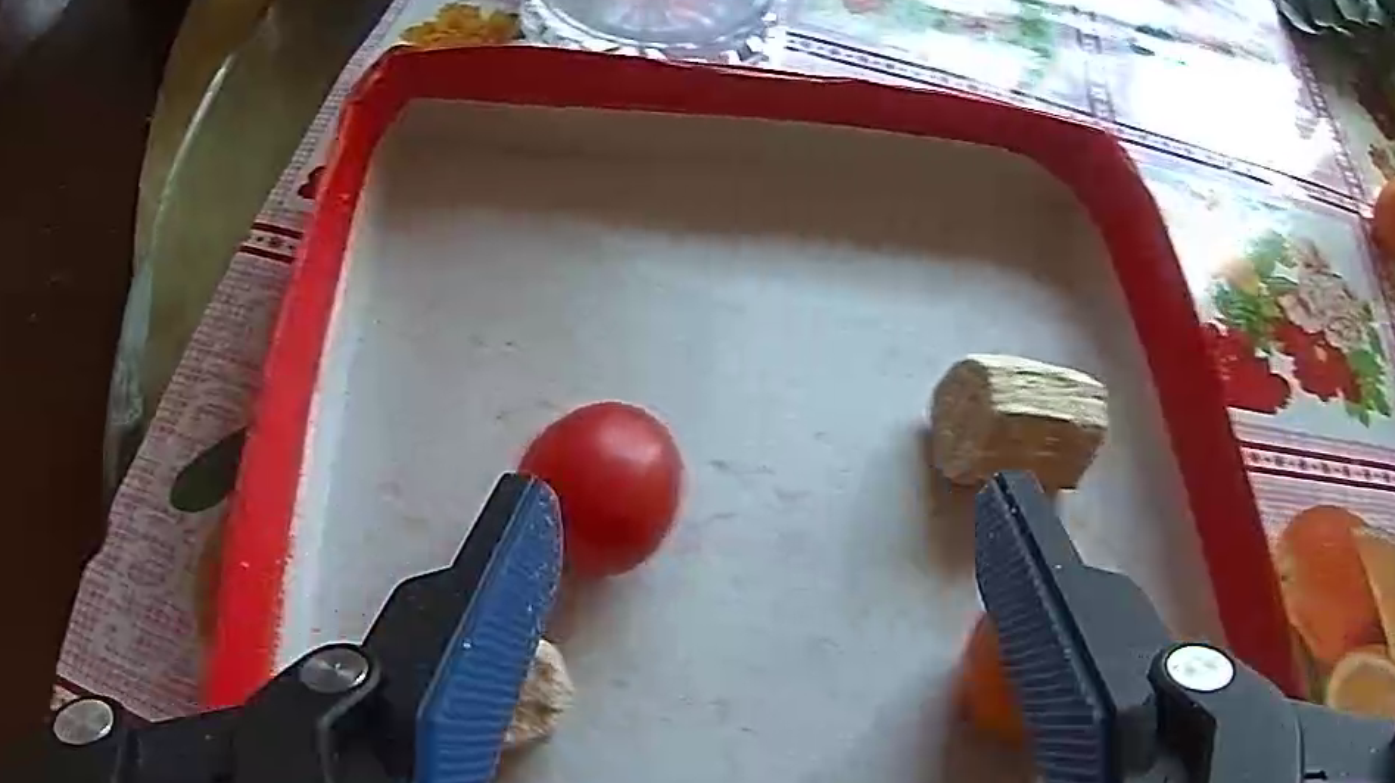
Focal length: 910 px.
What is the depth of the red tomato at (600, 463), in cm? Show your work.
Real size ≈ 3.1 cm
Opposite edges: (573, 411), (650, 557)
Size in the image = √((650 - 573)² + (557 - 411)²) = 165 px
Distance from the camera = focal length · real size / size in the image = 910 · 3.1 / 165 = 17.1 cm
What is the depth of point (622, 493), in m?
0.159
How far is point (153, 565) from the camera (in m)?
0.147
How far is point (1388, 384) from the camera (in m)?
0.251
